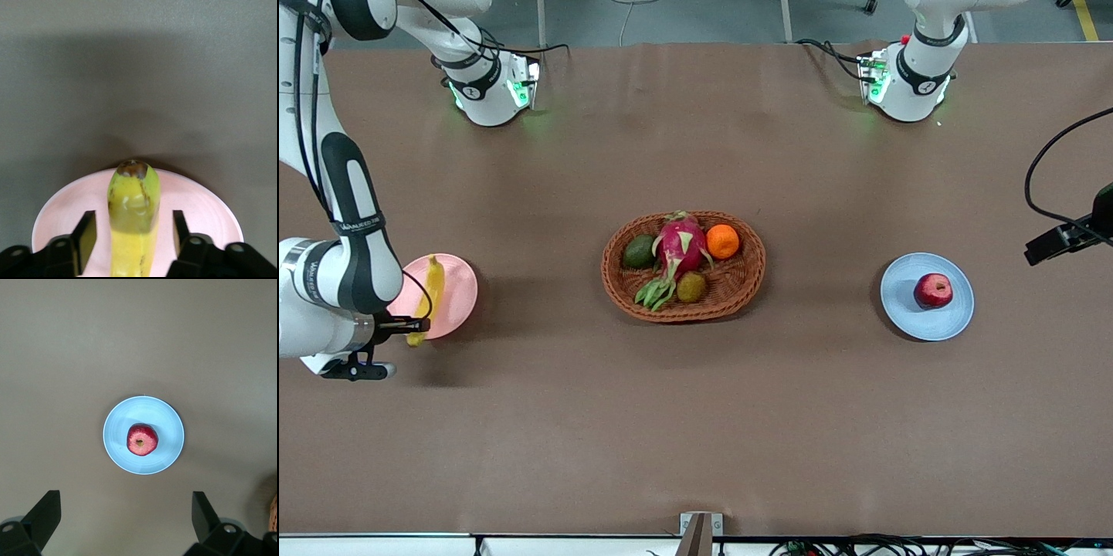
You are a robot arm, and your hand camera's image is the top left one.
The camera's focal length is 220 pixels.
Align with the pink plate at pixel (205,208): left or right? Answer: right
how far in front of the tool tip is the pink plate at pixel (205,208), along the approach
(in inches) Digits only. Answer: 1.3
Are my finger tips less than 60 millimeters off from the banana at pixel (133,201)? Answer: yes
